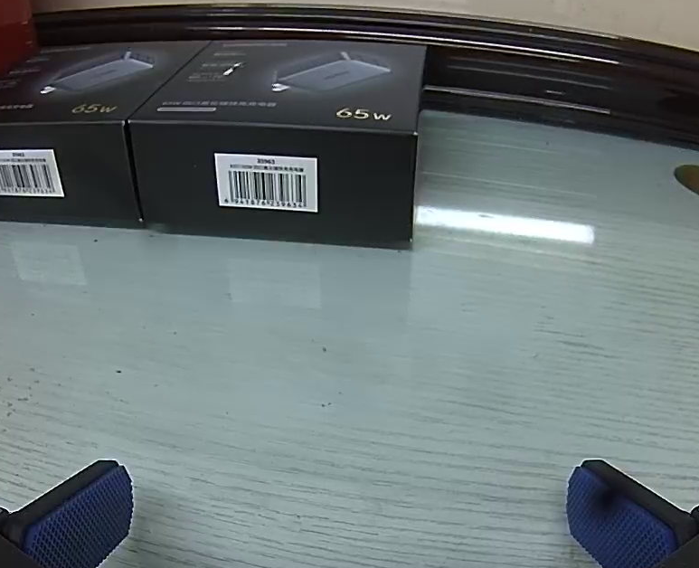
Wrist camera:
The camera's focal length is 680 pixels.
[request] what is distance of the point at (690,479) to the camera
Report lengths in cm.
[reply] 15.6 cm.
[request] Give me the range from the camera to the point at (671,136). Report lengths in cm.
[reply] Depth: 31.2 cm.
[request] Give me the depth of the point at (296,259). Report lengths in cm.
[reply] I'd estimate 23.2 cm.
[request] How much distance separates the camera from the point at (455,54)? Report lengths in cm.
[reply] It's 31.7 cm away.
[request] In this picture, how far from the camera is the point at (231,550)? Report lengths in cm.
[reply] The camera is 14.3 cm from the point at (231,550).
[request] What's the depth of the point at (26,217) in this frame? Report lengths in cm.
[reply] About 25.2 cm from the camera.
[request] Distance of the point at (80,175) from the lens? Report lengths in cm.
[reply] The point at (80,175) sits about 23.6 cm away.
